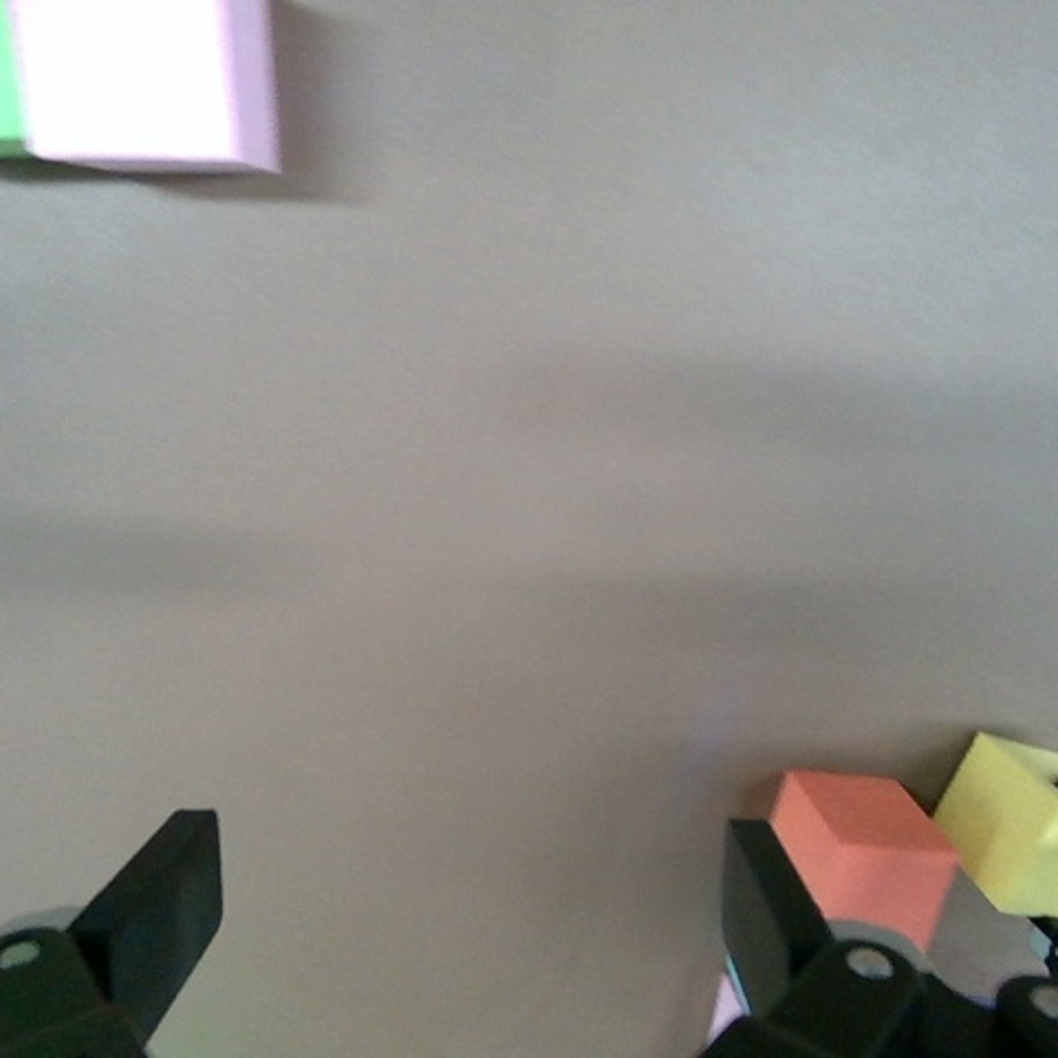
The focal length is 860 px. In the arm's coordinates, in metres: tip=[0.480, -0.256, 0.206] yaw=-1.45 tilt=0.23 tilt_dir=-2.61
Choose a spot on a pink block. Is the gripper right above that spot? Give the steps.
Pink block: at (139, 87)
Where the gripper would land: (456, 539)
Offset right in the image ≈ -0.088 m
Offset up in the image ≈ 0.164 m
Image right, in the arm's axes = (cos(yaw), sin(yaw)) = (cos(-1.45), sin(-1.45)) = (0.121, -0.993)
Image up, in the arm's axes = (-sin(yaw), cos(yaw)) = (0.993, 0.121)
Move = offset right · image right + offset up · image up = -0.088 · (0.121, -0.993) + 0.164 · (0.993, 0.121) = (0.152, 0.107) m
Target = tip + move = (0.480, -0.256) + (0.152, 0.107) = (0.632, -0.149) m
Length of the move = √(0.152² + 0.107²) = 0.186 m
Lined up (within 0.02 m)? 0.186 ≥ 0.02, so no
